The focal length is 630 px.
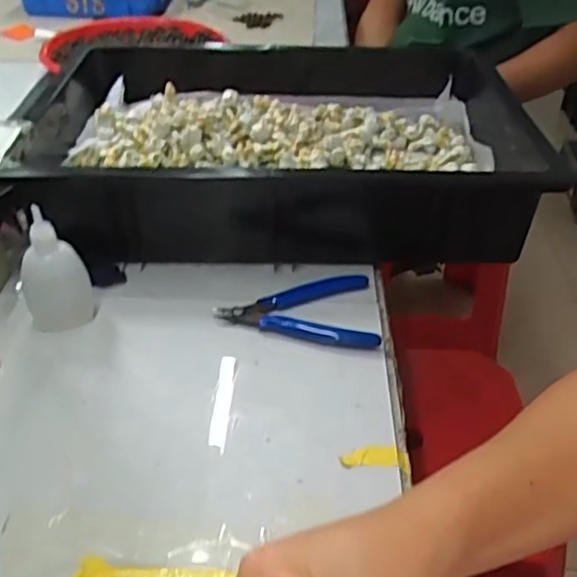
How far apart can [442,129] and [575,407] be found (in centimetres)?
43.9

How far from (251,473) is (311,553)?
0.469ft

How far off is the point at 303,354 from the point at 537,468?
0.647 feet

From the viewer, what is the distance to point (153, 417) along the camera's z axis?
409 millimetres

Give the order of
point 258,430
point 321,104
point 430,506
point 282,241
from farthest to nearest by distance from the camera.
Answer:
point 321,104 > point 282,241 > point 258,430 > point 430,506

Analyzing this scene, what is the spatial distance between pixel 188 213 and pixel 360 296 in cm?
16.6

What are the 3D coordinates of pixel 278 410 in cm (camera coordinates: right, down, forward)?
(-0.6, 8.0, 41.1)

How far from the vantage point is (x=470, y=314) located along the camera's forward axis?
138.4 centimetres

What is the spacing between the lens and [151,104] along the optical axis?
672mm

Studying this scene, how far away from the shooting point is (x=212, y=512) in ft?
1.153

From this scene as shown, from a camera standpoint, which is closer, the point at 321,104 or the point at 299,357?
the point at 299,357

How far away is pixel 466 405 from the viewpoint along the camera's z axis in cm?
79.3

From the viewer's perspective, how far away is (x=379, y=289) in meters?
0.526

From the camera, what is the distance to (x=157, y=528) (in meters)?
0.344

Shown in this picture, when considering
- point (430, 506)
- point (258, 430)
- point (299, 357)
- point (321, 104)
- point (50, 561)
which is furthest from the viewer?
point (321, 104)

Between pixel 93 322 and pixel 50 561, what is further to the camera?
pixel 93 322

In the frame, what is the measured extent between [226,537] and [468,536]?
5.43 inches

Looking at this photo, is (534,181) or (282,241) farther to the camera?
(282,241)

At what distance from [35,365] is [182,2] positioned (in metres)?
0.916

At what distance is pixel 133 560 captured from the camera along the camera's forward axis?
329 millimetres

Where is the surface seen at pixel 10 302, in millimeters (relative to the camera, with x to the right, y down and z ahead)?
(-219, 11, 504)

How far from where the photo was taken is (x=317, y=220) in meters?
0.572

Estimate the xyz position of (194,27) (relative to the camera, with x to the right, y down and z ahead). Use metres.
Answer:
(-0.142, -0.396, 0.980)
